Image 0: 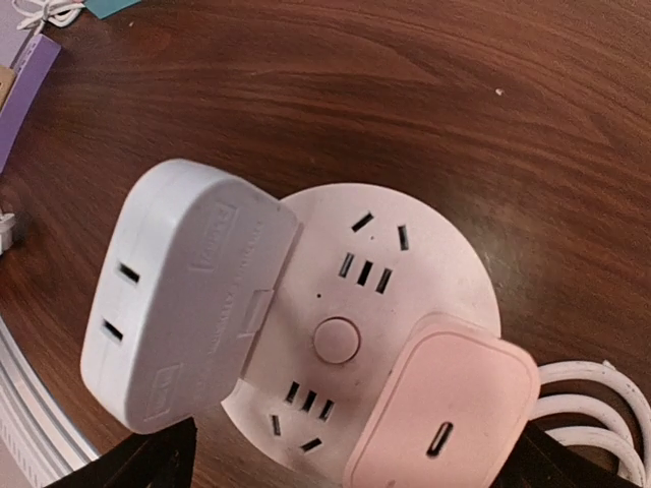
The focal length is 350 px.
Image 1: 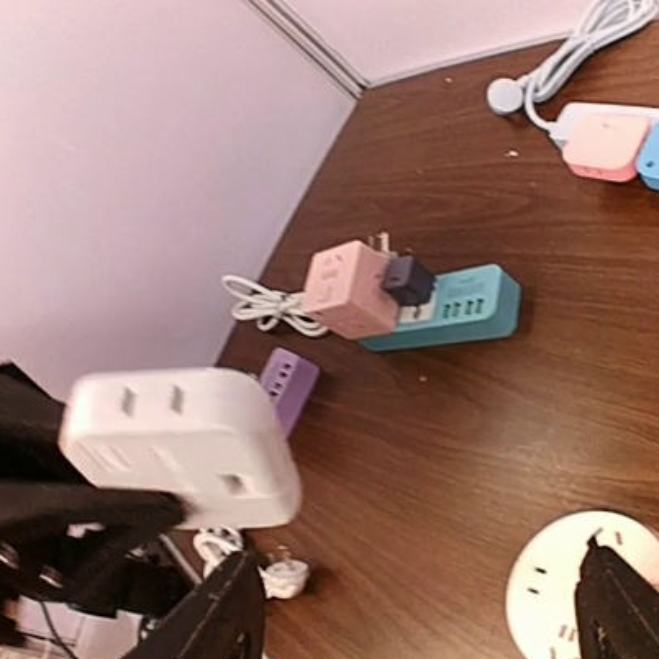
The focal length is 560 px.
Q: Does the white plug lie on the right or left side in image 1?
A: left
